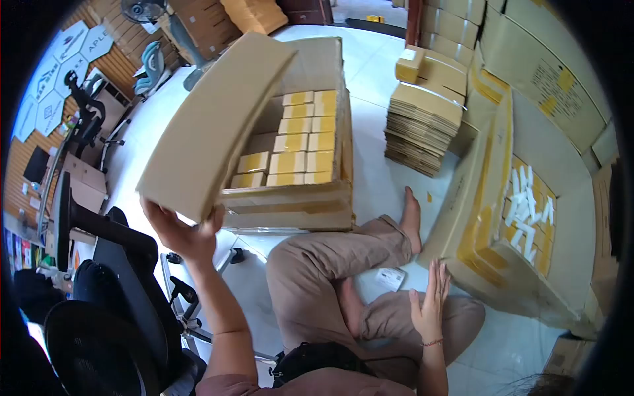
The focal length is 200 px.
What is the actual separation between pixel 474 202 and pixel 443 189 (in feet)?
1.082

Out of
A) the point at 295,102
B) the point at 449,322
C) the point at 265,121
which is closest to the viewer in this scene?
the point at 449,322

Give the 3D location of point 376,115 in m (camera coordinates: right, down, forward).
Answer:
(0.262, -0.394, 0.761)

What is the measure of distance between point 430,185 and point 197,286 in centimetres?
74.9

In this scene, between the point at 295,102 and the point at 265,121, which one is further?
the point at 265,121

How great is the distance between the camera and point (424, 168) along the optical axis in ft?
2.083

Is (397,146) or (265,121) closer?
(397,146)

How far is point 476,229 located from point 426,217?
370mm

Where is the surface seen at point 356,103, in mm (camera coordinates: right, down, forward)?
(186, -470, 798)

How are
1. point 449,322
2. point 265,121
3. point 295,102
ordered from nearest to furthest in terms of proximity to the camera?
point 449,322, point 295,102, point 265,121

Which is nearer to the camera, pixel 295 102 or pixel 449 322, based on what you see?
pixel 449 322

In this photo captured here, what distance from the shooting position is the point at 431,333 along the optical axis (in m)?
0.317

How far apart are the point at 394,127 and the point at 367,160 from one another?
19.6cm

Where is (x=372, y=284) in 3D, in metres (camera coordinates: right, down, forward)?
(0.180, 0.234, 0.586)

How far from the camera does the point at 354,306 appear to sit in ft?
1.773

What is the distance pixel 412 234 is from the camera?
22.06 inches

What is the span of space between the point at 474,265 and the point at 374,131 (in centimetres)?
62.9

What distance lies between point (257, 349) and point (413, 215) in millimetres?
673

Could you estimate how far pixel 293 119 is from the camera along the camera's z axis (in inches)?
23.01

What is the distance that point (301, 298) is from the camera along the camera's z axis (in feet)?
1.564

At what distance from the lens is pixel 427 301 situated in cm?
34.5

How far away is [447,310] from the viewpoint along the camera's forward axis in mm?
423

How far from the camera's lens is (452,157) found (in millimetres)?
668
